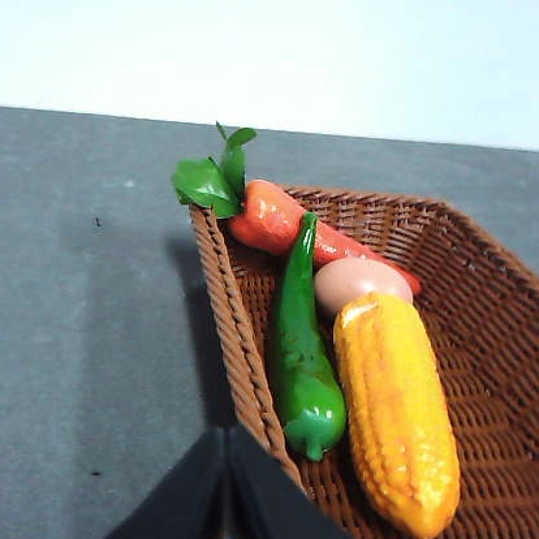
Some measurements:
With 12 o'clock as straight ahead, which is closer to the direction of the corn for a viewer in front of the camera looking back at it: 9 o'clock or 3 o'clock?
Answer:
9 o'clock
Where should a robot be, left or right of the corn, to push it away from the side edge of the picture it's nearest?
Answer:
right
